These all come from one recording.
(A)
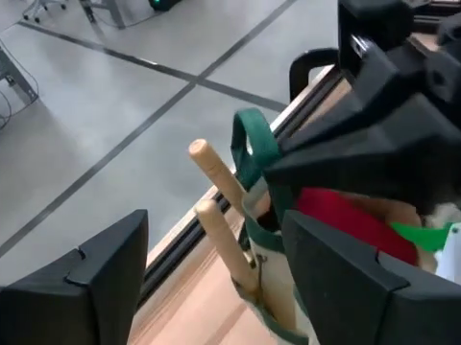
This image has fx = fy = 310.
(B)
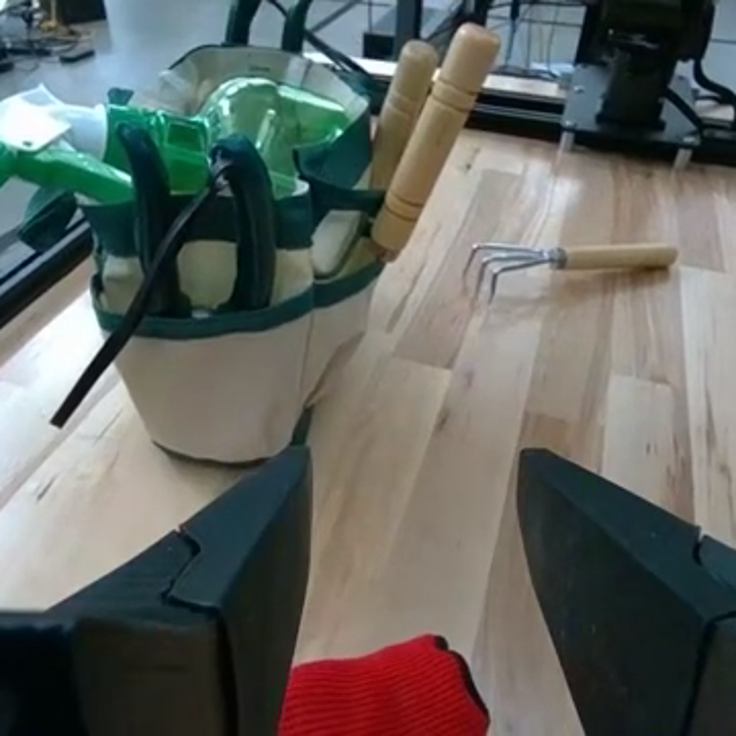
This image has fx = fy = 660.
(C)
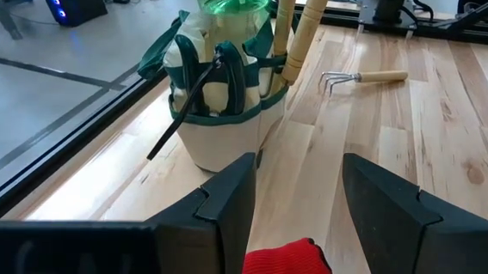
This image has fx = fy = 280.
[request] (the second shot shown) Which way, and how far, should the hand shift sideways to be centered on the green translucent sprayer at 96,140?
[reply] left: 11 cm
